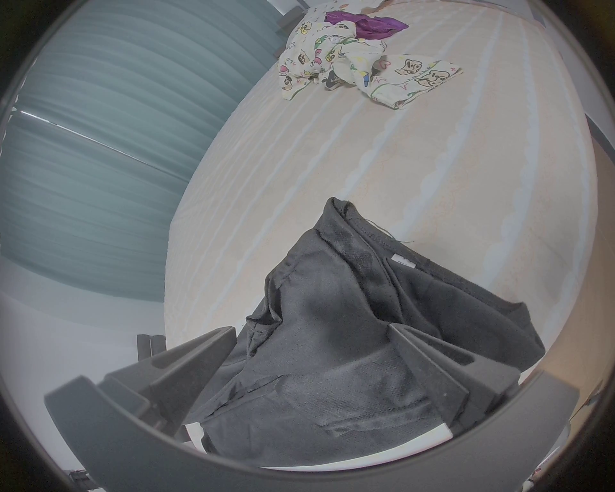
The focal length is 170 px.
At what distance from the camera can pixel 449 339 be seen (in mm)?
75

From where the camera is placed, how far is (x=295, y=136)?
0.27 metres

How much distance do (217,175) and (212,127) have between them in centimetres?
102.7

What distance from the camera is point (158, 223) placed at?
1237mm

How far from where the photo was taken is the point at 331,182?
7.47 inches

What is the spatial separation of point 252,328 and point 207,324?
8.99 inches

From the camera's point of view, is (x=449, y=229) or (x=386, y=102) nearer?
(x=449, y=229)

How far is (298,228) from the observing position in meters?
0.20

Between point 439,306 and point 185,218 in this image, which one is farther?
point 185,218

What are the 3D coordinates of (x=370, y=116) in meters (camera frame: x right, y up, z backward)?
(0.084, 0.173, -0.178)

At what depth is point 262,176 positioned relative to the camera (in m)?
0.29

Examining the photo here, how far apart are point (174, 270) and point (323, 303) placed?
30.36 inches

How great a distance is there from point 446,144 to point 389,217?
9.8 centimetres

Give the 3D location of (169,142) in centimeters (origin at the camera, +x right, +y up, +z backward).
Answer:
(-108.5, 81.6, -92.9)

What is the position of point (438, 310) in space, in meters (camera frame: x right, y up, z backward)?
(0.084, -0.041, -0.086)

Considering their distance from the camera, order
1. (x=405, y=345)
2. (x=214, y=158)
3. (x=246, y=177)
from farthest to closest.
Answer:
(x=214, y=158) → (x=246, y=177) → (x=405, y=345)

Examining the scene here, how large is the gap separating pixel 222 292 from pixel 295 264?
201mm

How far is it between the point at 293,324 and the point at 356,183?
154mm

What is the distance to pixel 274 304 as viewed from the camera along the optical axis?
0.16 meters

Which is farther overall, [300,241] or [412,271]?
[300,241]

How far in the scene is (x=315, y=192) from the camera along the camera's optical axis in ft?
0.66

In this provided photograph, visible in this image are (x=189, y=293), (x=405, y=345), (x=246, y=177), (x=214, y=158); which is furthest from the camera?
(x=214, y=158)

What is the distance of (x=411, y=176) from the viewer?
0.437 feet
